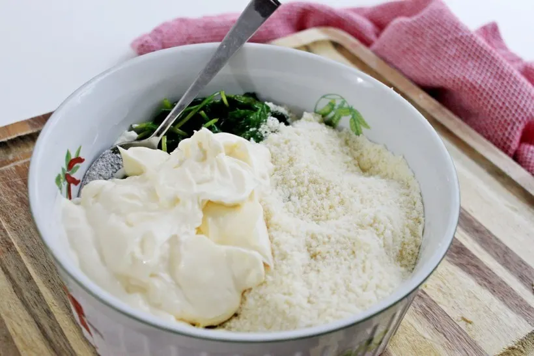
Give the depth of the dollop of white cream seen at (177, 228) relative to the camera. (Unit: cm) Around 42.9 centimetres.
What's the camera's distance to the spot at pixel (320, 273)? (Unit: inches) Around 16.7 inches.
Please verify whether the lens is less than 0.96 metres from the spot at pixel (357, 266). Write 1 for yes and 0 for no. 1
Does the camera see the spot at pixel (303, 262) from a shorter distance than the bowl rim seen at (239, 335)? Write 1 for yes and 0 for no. 0
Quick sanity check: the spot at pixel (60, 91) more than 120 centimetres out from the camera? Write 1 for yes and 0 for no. 0
